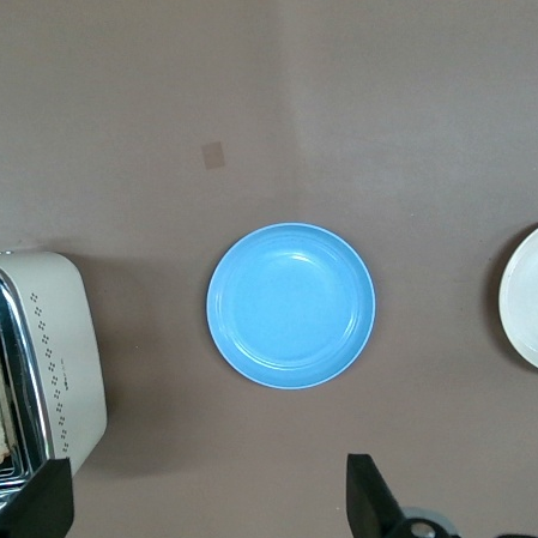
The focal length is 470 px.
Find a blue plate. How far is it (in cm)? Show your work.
Location: (290, 297)
Endpoints: (231, 364), (349, 247)
Apparent size = sqrt((349 - 231)^2 + (364 - 247)^2) = 166 px
True size ≈ 19.9 cm
Distance from the camera = focal length * true size / apparent size = 470 * 19.9 / 166 = 56.3 cm
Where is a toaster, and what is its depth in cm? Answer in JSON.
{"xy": [18, 304], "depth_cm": 39.6}
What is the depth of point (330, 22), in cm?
53.6
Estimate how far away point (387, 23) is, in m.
0.537
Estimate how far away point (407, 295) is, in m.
0.573
